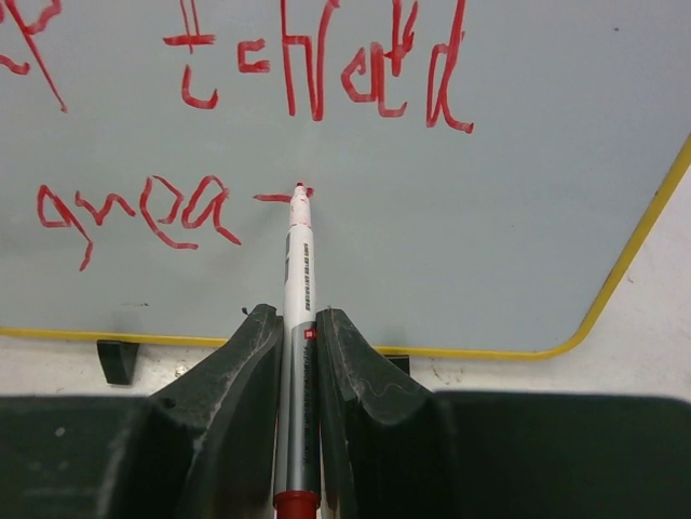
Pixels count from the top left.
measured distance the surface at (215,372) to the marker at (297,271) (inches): 3
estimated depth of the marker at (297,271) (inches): 6
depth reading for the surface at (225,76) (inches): 7
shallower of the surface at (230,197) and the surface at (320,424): surface at (320,424)
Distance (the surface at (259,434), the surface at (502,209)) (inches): 7
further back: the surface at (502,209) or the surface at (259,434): surface at (502,209)
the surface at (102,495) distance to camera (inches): 1
